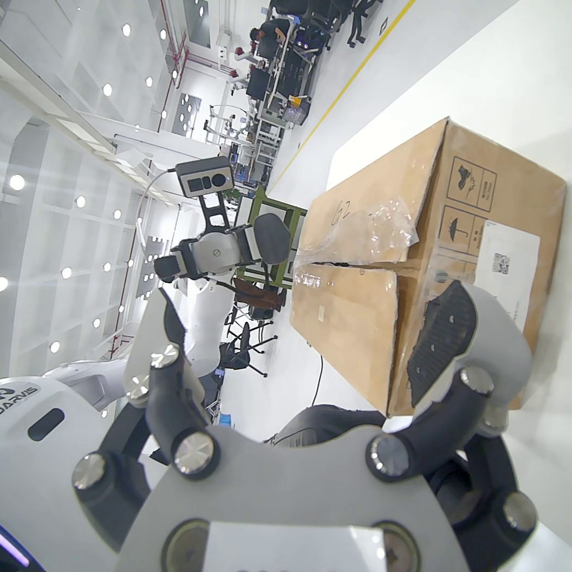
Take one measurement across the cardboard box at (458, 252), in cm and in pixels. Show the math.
Real size ≈ 33.4 cm
Endpoints: (312, 345), (565, 186)
Size in the image = √((565 − 312)² + (345 − 186)²) = 299 px
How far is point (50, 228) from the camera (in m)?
4.112
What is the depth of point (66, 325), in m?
4.675
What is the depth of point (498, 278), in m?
0.216
